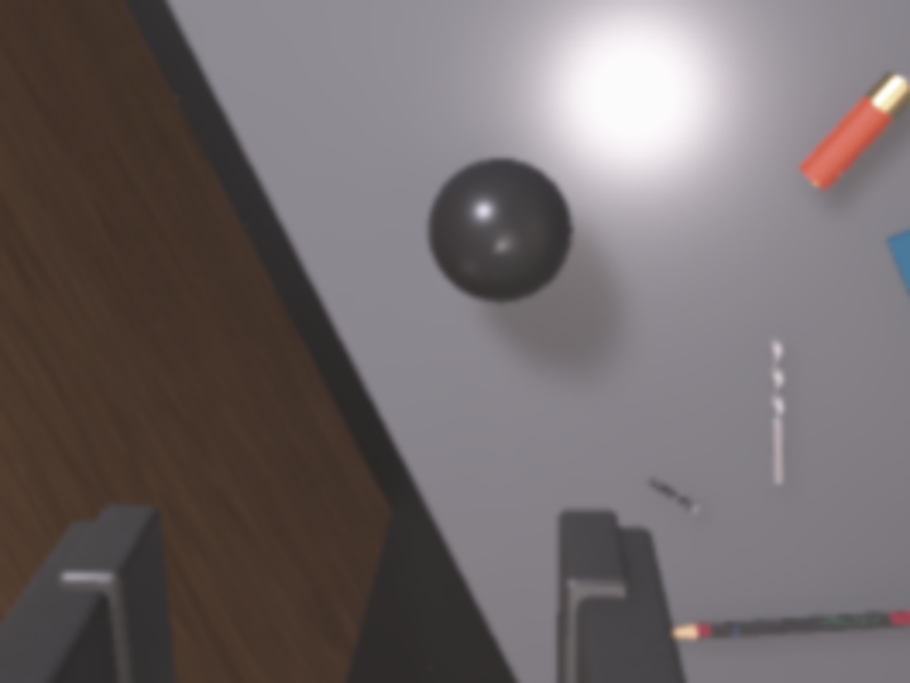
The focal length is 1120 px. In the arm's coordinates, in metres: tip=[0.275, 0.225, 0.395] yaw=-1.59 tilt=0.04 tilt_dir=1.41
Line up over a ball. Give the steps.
Ball: pixel (499, 231)
Spot straight below the gripper: (500, 109)
Offset right in the image ≈ 0.002 m
Offset up in the image ≈ -0.036 m
Image right, in the arm's axes = (cos(yaw), sin(yaw)) = (cos(-1.59), sin(-1.59)) = (-0.019, -1.000)
Image up, in the arm's axes = (-sin(yaw), cos(yaw)) = (1.000, -0.019)
Move = offset right * image right + offset up * image up = 0.002 * (-0.019, -1.000) + (-0.036) * (1.000, -0.019) = (-0.036, -0.001) m
New position = tip + move = (0.275, 0.225) + (-0.036, -0.001) = (0.239, 0.224) m
Distance to move = sqrt((-0.036)^2 + (-0.001)^2) = 0.036 m
Lined up before moving (within 0.02 m)? 0.036 >= 0.02, so no
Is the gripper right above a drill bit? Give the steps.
Drill bit: pixel (777, 410)
Spot straight below the gripper: (500, 109)
Offset right in the image ≈ 0.116 m
Offset up in the image ≈ -0.128 m
Image right, in the arm's axes = (cos(yaw), sin(yaw)) = (cos(-1.59), sin(-1.59)) = (-0.019, -1.000)
Image up, in the arm's axes = (-sin(yaw), cos(yaw)) = (1.000, -0.019)
Move = offset right * image right + offset up * image up = 0.116 * (-0.019, -1.000) + (-0.128) * (1.000, -0.019) = (-0.130, -0.114) m
New position = tip + move = (0.275, 0.225) + (-0.130, -0.114) = (0.145, 0.111) m
Distance to move = sqrt((-0.130)^2 + (-0.114)^2) = 0.173 m
Lined up (within 0.02 m)? 0.173 >= 0.02, so no
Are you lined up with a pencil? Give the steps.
Pencil: pixel (836, 622)
Spot straight below the gripper: (500, 109)
Offset right in the image ≈ 0.147 m
Offset up in the image ≈ -0.228 m
Image right, in the arm's axes = (cos(yaw), sin(yaw)) = (cos(-1.59), sin(-1.59)) = (-0.019, -1.000)
Image up, in the arm's axes = (-sin(yaw), cos(yaw)) = (1.000, -0.019)
Move = offset right * image right + offset up * image up = 0.147 * (-0.019, -1.000) + (-0.228) * (1.000, -0.019) = (-0.231, -0.143) m
New position = tip + move = (0.275, 0.225) + (-0.231, -0.143) = (0.044, 0.082) m
Distance to move = sqrt((-0.231)^2 + (-0.143)^2) = 0.272 m
Lined up (within 0.02 m)? 0.272 >= 0.02, so no
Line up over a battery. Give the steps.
Battery: pixel (860, 132)
Spot straight below the gripper: (500, 109)
Offset right in the image ≈ 0.138 m
Offset up in the image ≈ -0.006 m
Image right, in the arm's axes = (cos(yaw), sin(yaw)) = (cos(-1.59), sin(-1.59)) = (-0.019, -1.000)
Image up, in the arm's axes = (-sin(yaw), cos(yaw)) = (1.000, -0.019)
Move = offset right * image right + offset up * image up = 0.138 * (-0.019, -1.000) + (-0.006) * (1.000, -0.019) = (-0.009, -0.138) m
New position = tip + move = (0.275, 0.225) + (-0.009, -0.138) = (0.266, 0.087) m
Distance to move = sqrt((-0.009)^2 + (-0.138)^2) = 0.138 m
Lined up before moving (within 0.02 m)? 0.138 >= 0.02, so no
